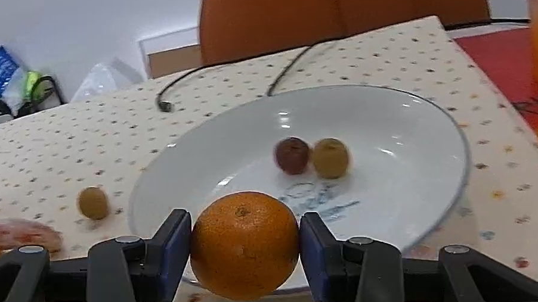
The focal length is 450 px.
### Numbering the items starting from the image's left edge, which gets number 1, the big orange at column 246, row 234 or the small fruit at column 329, row 156?
(1) the small fruit
(2) the big orange
(2)

### To slide the small fruit at column 329, row 156 away from the big orange at column 246, row 234, which way do I push it, left or right, from the camera's view?
(1) left
(2) right
(2)

### Is the sign of range_to(the big orange at column 246, row 234) minus range_to(the small fruit at column 329, row 156) positive or negative?
(1) positive
(2) negative
(2)

### For someone facing the lens head-on, which arm, left or right, could reach the plate at column 405, row 178 without crossing their body?
(1) right
(2) left
(2)

### A list sorted from nearest to farthest from the camera puts the big orange at column 246, row 234 before the small fruit at column 329, row 156. Is that order correct or wrong?
(1) wrong
(2) correct
(2)

